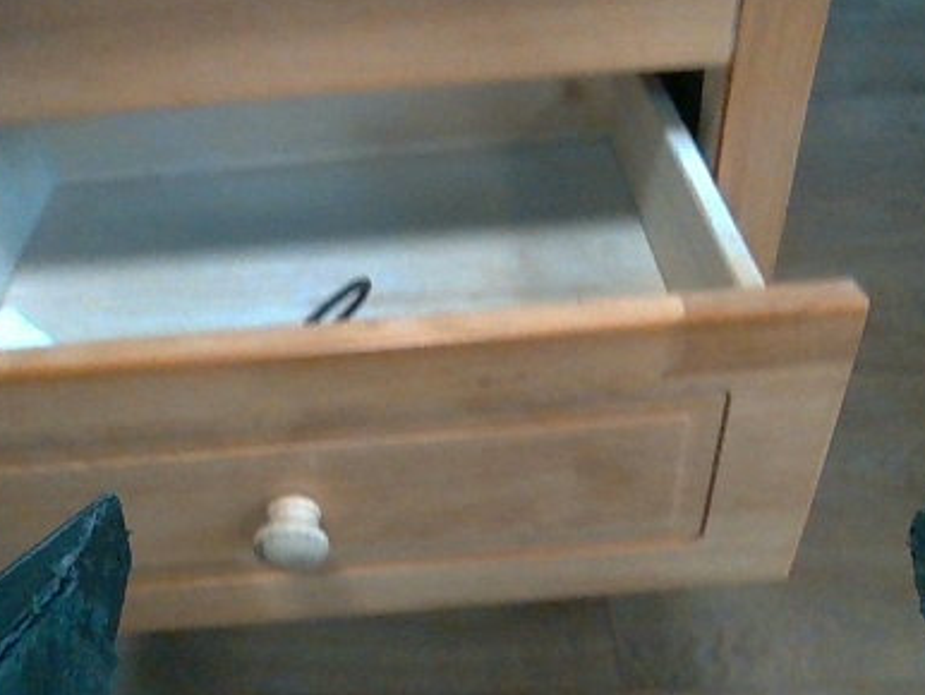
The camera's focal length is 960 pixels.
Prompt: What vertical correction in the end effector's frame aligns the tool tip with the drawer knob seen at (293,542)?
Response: down by 159 mm

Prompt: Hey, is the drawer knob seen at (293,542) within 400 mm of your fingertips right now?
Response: yes

